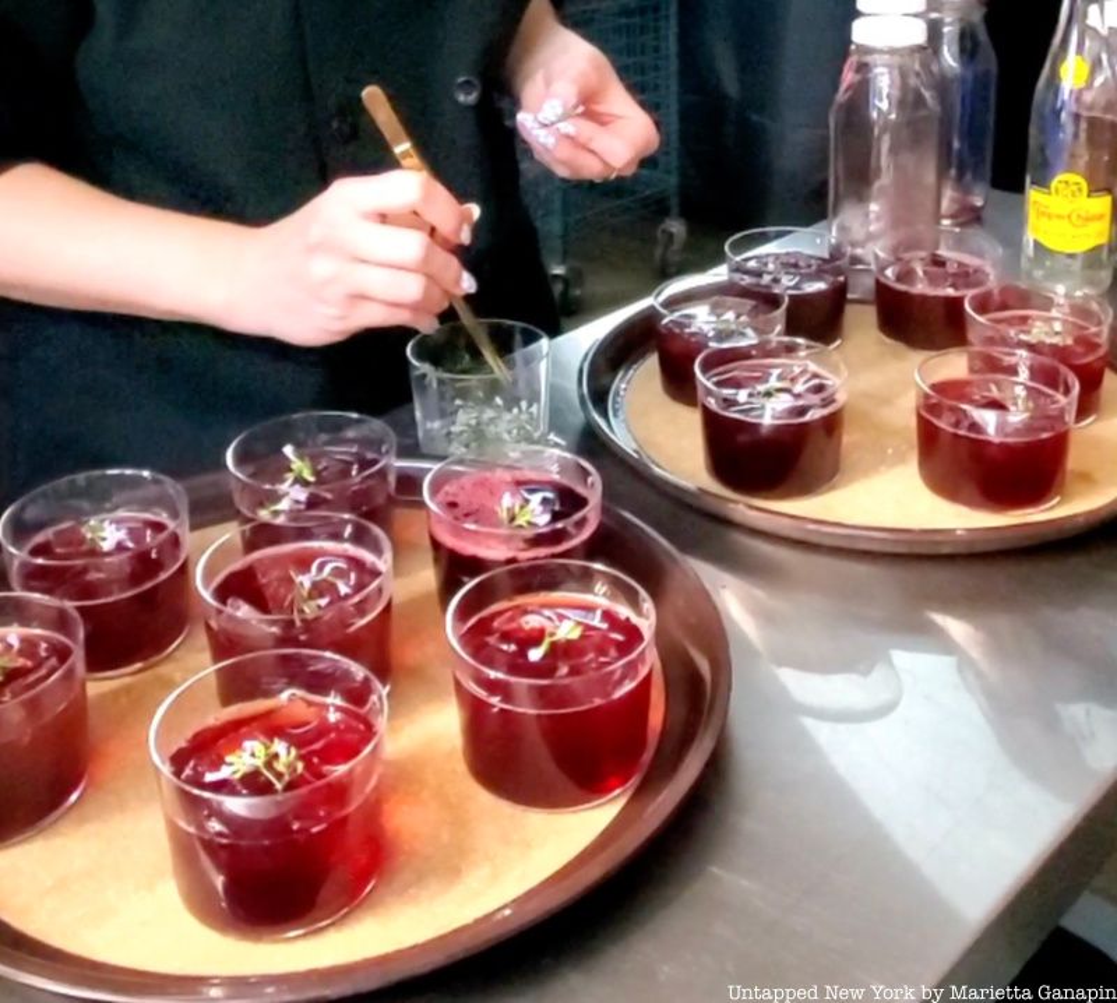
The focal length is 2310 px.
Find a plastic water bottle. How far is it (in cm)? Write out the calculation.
Location: (883, 138)
Endpoints: (863, 295), (894, 16)
Size in pixels = √((894 − 863)² + (295 − 16)²) = 281 px
Real size ≈ 16.9 cm
Depth = focal length × real size / size in pixels = 2310 × 16.9 / 281 = 138.9 cm
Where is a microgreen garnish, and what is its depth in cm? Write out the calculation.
Location: (263, 763)
Endpoints: (205, 775), (302, 760)
Size in pixels = √((302 − 205)² + (775 − 760)²) = 98 px
Real size ≈ 3.6 cm
Depth = focal length × real size / size in pixels = 2310 × 3.6 / 98 = 84.9 cm
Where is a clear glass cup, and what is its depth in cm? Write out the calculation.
Location: (274, 789)
Endpoints: (265, 935), (279, 653)
Size in pixels = √((279 − 265)² + (935 − 653)²) = 282 px
Real size ≈ 10.3 cm
Depth = focal length × real size / size in pixels = 2310 × 10.3 / 282 = 84.4 cm
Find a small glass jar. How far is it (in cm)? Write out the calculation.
Location: (478, 389)
Endpoints: (415, 403), (549, 373)
Size in pixels = √((549 − 415)² + (403 − 373)²) = 137 px
Real size ≈ 6.8 cm
Depth = focal length × real size / size in pixels = 2310 × 6.8 / 137 = 114.7 cm
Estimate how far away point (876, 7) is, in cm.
128.1
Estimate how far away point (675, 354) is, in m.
1.167
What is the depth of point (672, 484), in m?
1.092
